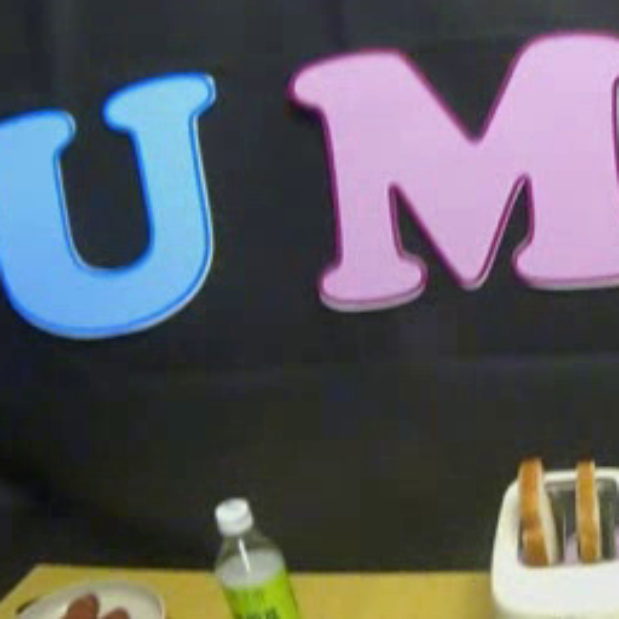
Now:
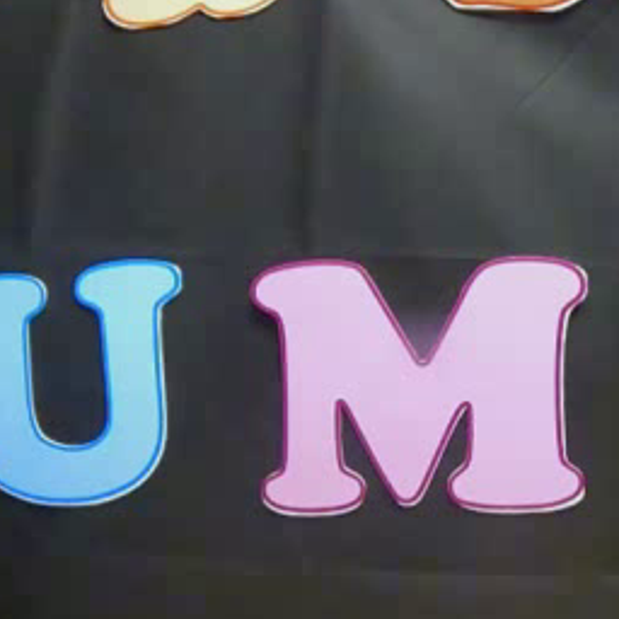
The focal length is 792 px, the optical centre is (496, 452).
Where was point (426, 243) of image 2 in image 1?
[468, 27]
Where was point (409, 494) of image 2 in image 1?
[473, 275]
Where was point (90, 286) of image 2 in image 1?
[120, 109]
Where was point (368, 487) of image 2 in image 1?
[429, 271]
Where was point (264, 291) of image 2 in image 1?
[304, 87]
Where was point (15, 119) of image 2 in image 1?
out of view
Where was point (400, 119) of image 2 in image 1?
out of view
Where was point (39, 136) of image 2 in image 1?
out of view
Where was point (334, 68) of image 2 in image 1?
out of view
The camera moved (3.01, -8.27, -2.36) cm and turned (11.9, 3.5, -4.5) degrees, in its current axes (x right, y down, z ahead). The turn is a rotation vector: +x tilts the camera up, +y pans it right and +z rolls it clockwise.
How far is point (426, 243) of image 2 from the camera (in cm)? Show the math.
In image 1: (468, 27)
Lens distortion: too large to triangulate
Depth ≈ 77.3 cm
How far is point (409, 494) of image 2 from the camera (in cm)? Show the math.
In image 1: (473, 275)
Lens distortion: too large to triangulate
Depth ≈ 81.9 cm
